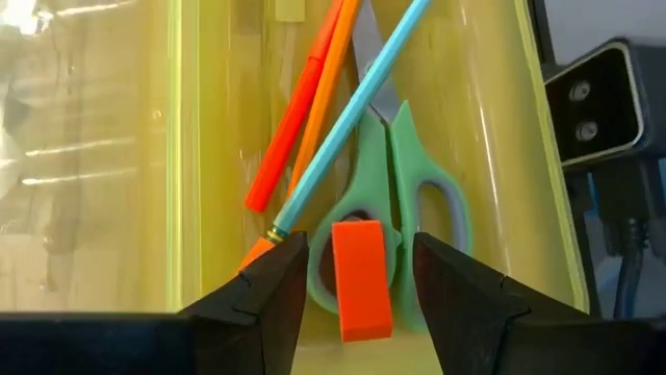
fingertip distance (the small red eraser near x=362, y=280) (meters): 0.01
